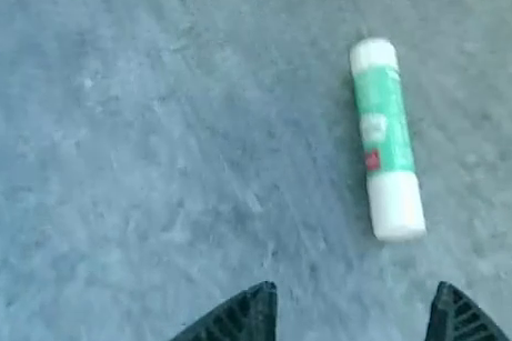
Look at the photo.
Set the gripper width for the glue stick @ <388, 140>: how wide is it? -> 1.9 cm
